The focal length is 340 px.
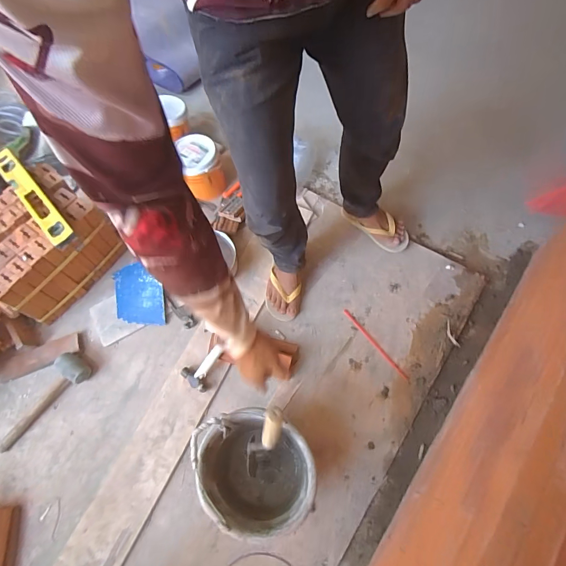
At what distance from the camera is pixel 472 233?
3.752ft

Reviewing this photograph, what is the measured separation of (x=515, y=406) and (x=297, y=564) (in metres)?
0.592

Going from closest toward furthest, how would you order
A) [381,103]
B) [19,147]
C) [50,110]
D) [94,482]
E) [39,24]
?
[39,24] < [50,110] < [381,103] < [94,482] < [19,147]

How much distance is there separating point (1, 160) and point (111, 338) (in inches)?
24.51

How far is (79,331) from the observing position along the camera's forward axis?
1050 millimetres

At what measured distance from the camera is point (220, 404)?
0.944m

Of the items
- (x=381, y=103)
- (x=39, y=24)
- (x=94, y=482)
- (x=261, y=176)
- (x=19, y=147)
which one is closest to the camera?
(x=39, y=24)

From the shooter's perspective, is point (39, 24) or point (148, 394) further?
point (148, 394)

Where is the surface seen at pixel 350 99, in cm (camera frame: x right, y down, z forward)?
(14.1, -38.1, 71.9)

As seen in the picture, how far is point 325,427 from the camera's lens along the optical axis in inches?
35.49

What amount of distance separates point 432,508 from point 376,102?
80.1 centimetres

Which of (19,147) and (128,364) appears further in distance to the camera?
(19,147)

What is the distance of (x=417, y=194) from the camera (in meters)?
1.262

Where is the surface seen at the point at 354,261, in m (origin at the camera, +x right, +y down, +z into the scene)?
(0.235, -0.071, 1.129)

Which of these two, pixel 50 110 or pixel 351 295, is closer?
pixel 50 110

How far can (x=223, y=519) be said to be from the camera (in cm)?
68.5

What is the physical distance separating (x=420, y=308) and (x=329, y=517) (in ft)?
1.990

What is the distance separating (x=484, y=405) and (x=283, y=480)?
48.0 centimetres

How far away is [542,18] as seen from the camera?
165.5 cm

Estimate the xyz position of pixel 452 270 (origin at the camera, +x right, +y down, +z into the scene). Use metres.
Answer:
(0.526, -0.038, 1.062)

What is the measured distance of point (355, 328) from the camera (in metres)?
1.015

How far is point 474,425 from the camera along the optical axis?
705 millimetres

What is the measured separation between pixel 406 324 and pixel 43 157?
140.0 cm
